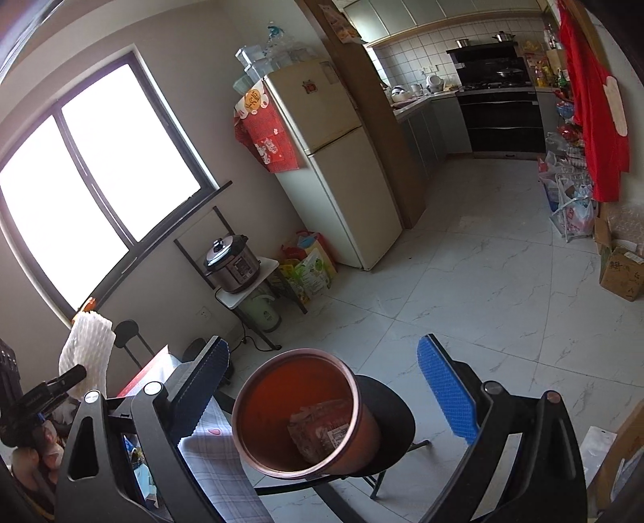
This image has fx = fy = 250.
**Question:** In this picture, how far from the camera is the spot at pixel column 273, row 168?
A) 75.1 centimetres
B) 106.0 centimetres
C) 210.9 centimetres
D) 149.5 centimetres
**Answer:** D

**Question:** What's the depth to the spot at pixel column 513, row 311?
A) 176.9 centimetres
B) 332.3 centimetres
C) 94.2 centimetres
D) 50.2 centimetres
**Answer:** C

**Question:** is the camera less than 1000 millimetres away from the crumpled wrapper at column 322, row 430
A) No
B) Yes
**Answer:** B

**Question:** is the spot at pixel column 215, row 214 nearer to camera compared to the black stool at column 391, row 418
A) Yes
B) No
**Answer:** B

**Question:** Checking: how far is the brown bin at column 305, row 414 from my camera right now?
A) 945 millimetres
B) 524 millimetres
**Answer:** B

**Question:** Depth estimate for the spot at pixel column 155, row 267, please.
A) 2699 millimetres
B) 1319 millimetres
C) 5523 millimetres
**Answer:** B

